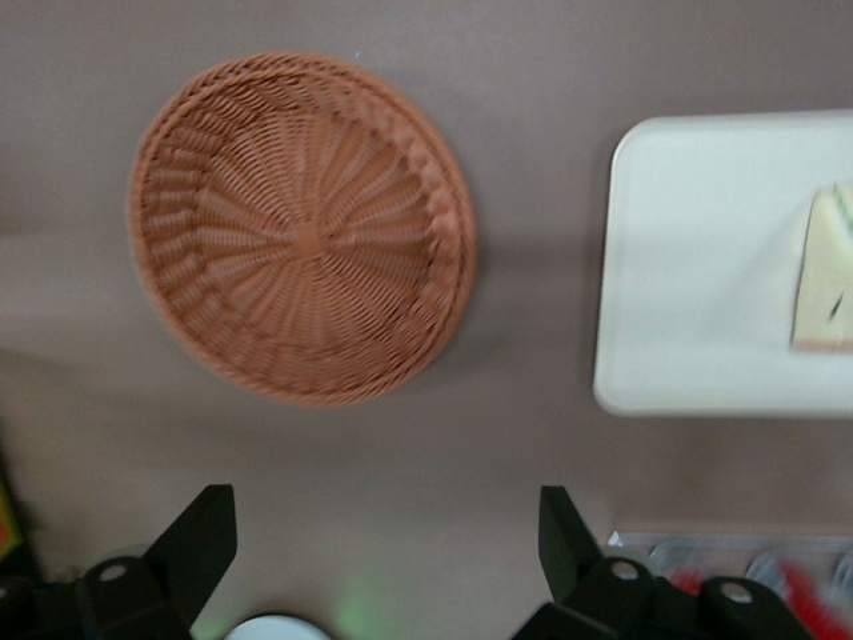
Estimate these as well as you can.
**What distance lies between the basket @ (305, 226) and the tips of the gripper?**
35.0 centimetres

